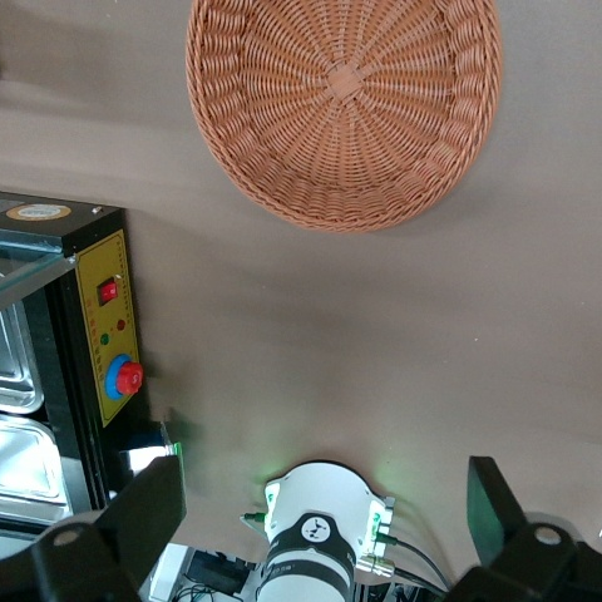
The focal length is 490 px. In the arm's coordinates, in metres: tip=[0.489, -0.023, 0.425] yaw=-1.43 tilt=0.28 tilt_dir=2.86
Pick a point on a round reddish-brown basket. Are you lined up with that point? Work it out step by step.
Round reddish-brown basket: pixel (345, 112)
Going straight down, the gripper lands at: (392, 208)
Gap right in the picture ≈ -0.053 m
Gap up in the picture ≈ 0.091 m
Picture right, in the arm's axes = (cos(yaw), sin(yaw)) = (cos(-1.43), sin(-1.43)) = (0.140, -0.990)
Picture up, in the arm's axes = (-sin(yaw), cos(yaw)) = (0.990, 0.140)
Move = gap right · picture right + gap up · picture up = -0.053 · (0.140, -0.990) + 0.091 · (0.990, 0.140) = (0.083, 0.065) m
Goal = tip + move = (0.489, -0.023) + (0.083, 0.065) = (0.572, 0.042) m
Distance to move = √(0.083² + 0.065²) = 0.105 m
Lined up (within 0.02 m)? 0.105 ≥ 0.02, so no
